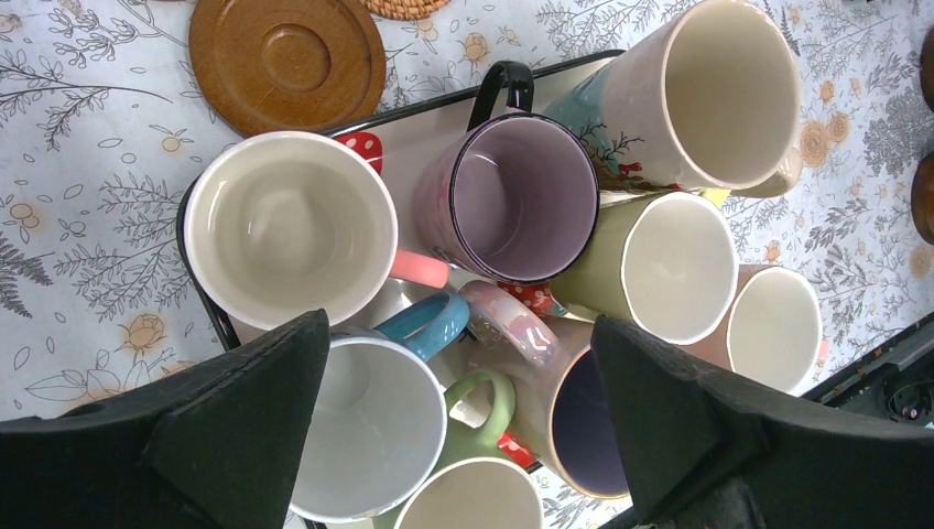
- the purple cup at (507, 193) offset from the jaw tips along pointing direction (centimeters): 17
- remaining end effector advance to the round mid-brown coaster at (286, 54) (centimeters): 20
- fingertips to the tray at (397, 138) (centimeters): 19
- lateral correction for the purple cup at (507, 193) (centimeters; positive means right): 3
- the round mid-brown coaster at (286, 54) left or right of hand: left
